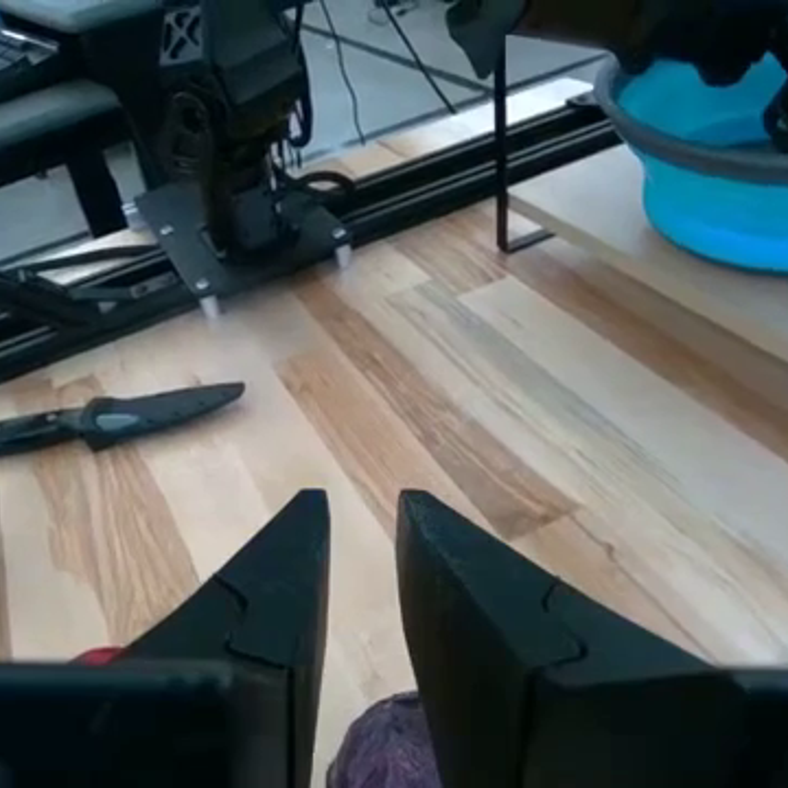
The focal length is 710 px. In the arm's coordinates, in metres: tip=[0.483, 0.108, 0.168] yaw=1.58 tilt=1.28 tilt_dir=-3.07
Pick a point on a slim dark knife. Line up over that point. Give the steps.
Slim dark knife: pixel (108, 423)
Going straight down, the gripper lands: below the picture
Error right in the picture ≈ -0.157 m
Error up in the picture ≈ 0.240 m
Picture right, in the arm's axes = (cos(yaw), sin(yaw)) = (cos(1.58), sin(1.58)) = (-0.009, 1.000)
Picture up, in the arm's axes = (-sin(yaw), cos(yaw)) = (-1.000, -0.009)
Move = error right · picture right + error up · picture up = -0.157 · (-0.009, 1.000) + 0.240 · (-1.000, -0.009) = (-0.239, -0.159) m
Target = tip + move = (0.483, 0.108) + (-0.239, -0.159) = (0.244, -0.051) m
Length of the move = √((-0.239)² + (-0.159)²) = 0.287 m
Lined up before the move (within 0.02 m)? 0.287 ≥ 0.02, so no
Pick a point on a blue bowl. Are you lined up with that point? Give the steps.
Blue bowl: pixel (773, 228)
Going straight down, the gripper lands: below the picture
Error right in the picture ≈ 0.185 m
Error up in the picture ≈ 0.218 m
Picture right, in the arm's axes = (cos(yaw), sin(yaw)) = (cos(1.58), sin(1.58)) = (-0.009, 1.000)
Picture up, in the arm's axes = (-sin(yaw), cos(yaw)) = (-1.000, -0.009)
Move = error right · picture right + error up · picture up = 0.185 · (-0.009, 1.000) + 0.218 · (-1.000, -0.009) = (-0.220, 0.183) m
Target = tip + move = (0.483, 0.108) + (-0.220, 0.183) = (0.263, 0.291) m
Length of the move = √((-0.220)² + 0.183²) = 0.286 m
Lined up (within 0.02 m)? 0.286 ≥ 0.02, so no
